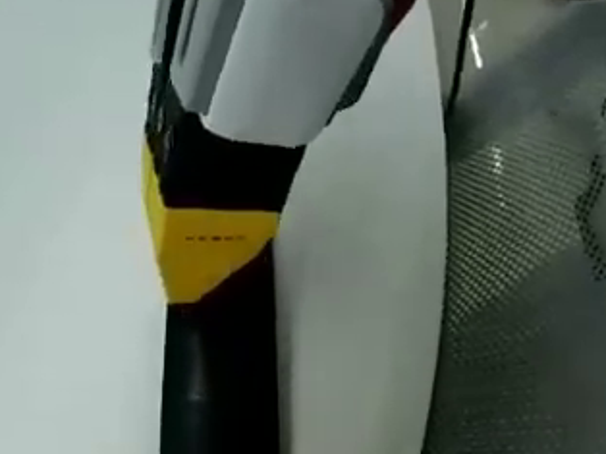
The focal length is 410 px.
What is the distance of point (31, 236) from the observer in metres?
0.147

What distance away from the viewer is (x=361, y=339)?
0.147 metres

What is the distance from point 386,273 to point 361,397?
5.2cm

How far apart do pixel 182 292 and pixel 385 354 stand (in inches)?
3.23

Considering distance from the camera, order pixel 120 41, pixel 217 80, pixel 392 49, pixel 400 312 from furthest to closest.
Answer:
pixel 392 49, pixel 120 41, pixel 400 312, pixel 217 80

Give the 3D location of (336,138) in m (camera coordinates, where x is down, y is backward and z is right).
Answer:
(-0.045, -0.206, 0.018)

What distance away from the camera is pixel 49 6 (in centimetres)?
27.3

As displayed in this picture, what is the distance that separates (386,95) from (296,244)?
0.125 meters

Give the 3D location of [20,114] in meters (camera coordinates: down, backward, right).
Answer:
(-0.072, -0.190, -0.158)

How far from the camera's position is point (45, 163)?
17.1 cm

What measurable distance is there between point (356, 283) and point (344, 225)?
2.7 cm

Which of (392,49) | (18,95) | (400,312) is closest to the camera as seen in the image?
(400,312)

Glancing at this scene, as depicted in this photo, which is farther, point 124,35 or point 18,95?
point 124,35

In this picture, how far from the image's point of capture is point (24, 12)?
26.8cm

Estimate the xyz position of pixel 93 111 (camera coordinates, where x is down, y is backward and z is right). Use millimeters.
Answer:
(-67, -195, -109)

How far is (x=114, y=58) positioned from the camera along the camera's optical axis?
0.226 m

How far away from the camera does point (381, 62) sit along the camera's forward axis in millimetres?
260

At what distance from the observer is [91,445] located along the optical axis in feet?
0.353

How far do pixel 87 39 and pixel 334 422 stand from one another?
280 mm

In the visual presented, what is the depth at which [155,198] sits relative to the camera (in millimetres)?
84

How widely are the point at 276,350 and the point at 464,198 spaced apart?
0.124 metres

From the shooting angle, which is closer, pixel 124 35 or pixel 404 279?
pixel 404 279

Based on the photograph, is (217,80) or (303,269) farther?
(303,269)
